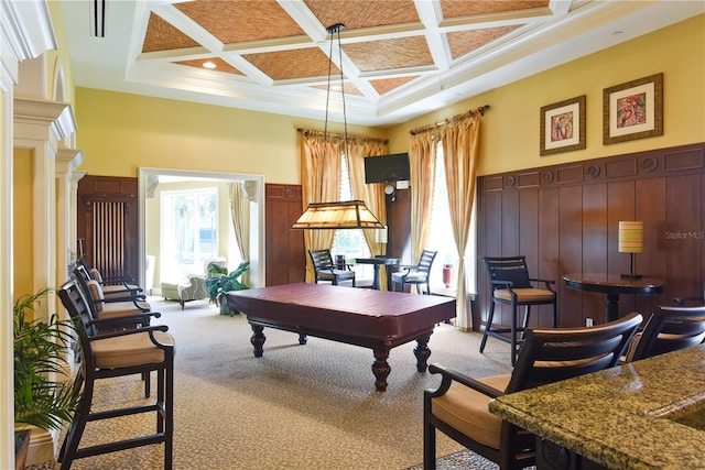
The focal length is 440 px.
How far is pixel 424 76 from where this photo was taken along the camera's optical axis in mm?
5832

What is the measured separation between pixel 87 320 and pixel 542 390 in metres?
2.65

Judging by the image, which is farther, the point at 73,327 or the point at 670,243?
the point at 670,243

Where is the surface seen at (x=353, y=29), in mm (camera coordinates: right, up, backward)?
(6, 2112, -4512)

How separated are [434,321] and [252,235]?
13.4ft

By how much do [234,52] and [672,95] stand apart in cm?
441

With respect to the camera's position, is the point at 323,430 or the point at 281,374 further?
the point at 281,374

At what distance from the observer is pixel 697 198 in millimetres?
3770

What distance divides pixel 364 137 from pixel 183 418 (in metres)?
5.54

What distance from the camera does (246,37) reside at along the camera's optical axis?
4.74m

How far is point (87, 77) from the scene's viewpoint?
527cm

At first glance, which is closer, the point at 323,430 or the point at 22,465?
the point at 22,465

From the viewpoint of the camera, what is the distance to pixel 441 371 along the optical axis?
2.03 m

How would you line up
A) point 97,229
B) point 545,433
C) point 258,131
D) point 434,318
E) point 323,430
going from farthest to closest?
point 258,131 > point 97,229 > point 434,318 > point 323,430 > point 545,433

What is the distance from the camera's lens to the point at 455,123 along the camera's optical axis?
20.2 feet

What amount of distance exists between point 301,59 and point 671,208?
13.7 ft

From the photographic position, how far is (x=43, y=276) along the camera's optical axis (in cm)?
261

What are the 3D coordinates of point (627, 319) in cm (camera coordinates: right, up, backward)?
(112, -35, -179)

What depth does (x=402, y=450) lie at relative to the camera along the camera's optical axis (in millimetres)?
2611

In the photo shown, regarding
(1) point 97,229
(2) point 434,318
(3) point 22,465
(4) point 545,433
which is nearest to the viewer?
(4) point 545,433

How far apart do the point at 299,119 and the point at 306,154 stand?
59 cm

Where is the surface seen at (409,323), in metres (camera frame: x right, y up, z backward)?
(0.46, -0.71, -3.54)

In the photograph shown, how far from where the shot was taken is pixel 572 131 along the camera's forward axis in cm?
477
